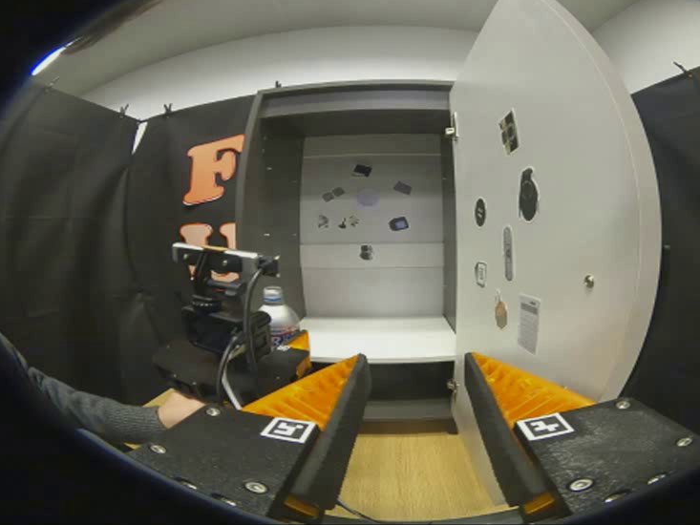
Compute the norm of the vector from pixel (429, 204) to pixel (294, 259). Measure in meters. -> approximately 0.386 meters
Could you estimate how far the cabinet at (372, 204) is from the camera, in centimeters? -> approximately 74.2 centimeters
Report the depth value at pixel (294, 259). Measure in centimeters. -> approximately 73.5 centimeters
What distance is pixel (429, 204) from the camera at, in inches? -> approximately 28.8 inches
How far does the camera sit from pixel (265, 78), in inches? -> approximately 38.3 inches
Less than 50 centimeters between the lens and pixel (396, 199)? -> no
